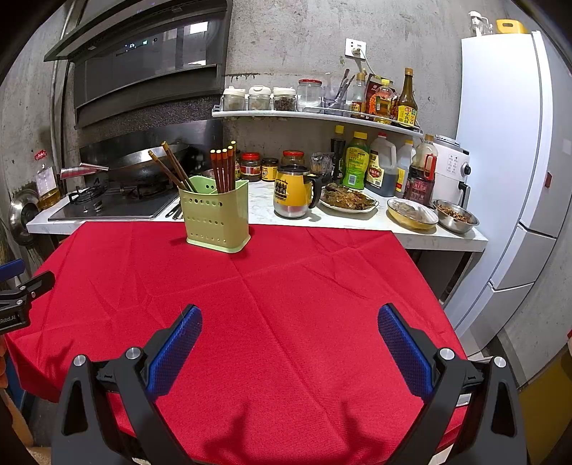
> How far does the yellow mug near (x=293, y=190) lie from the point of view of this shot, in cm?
55.4cm
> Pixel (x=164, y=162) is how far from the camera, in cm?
63.1cm
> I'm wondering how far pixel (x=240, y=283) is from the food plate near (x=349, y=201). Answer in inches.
17.3in
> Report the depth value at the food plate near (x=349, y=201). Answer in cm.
66.2cm
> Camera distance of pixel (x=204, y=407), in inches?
7.2in
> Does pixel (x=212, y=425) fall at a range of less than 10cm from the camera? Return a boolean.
false
